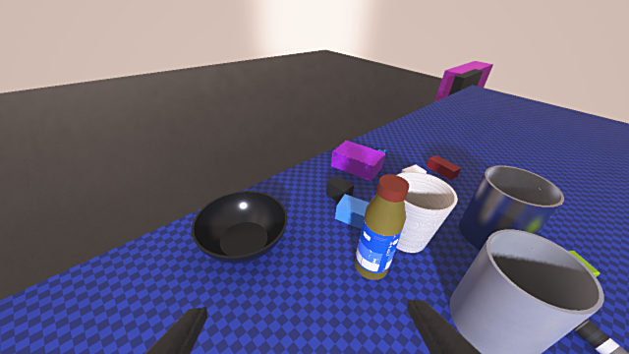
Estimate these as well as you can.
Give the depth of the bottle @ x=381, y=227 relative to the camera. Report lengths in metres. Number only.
0.276
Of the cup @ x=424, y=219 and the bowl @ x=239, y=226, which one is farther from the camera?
bowl
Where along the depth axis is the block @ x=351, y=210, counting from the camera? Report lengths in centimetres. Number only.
38.9
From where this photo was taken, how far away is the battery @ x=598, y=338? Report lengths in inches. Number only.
10.6
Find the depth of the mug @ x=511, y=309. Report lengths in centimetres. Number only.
22.5
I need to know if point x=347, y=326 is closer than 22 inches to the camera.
Yes.
